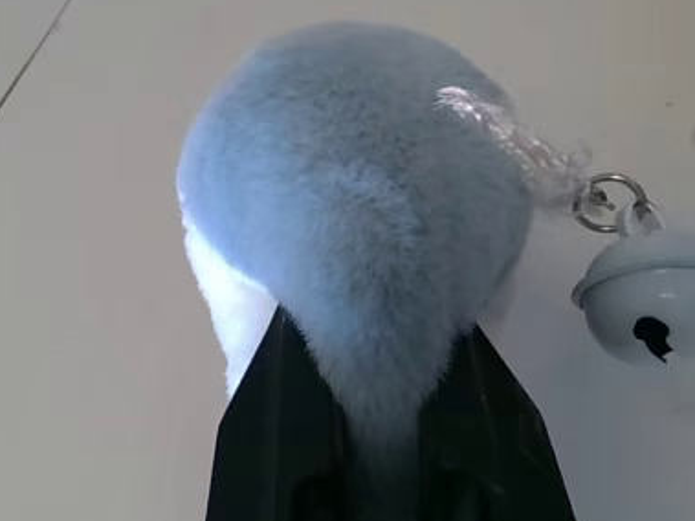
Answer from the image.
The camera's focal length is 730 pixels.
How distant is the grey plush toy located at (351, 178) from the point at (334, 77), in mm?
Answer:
19 millimeters or so.
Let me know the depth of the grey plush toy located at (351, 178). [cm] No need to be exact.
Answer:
It's 10 centimeters away.
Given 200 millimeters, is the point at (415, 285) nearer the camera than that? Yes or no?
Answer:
Yes
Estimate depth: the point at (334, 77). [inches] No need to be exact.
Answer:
Around 4 inches.
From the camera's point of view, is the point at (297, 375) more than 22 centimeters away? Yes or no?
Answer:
No
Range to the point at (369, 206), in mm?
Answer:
Somewhere near 99 millimeters.
